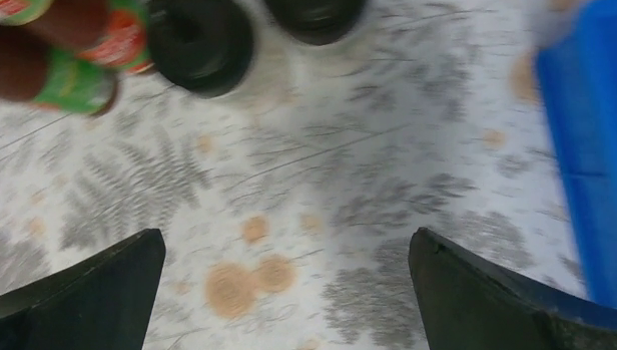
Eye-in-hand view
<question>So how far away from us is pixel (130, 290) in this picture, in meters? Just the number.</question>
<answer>0.116</answer>
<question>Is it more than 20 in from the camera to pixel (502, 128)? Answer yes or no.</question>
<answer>No.</answer>
